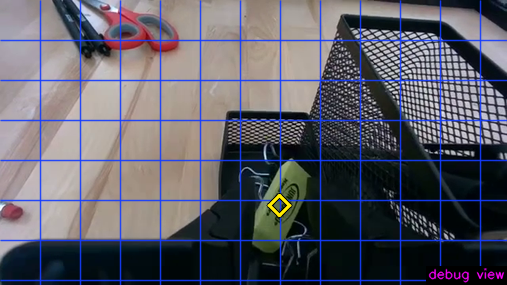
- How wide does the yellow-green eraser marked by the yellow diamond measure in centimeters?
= 2
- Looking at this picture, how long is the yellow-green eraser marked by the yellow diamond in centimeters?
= 5
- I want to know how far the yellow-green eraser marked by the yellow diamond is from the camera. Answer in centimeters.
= 14
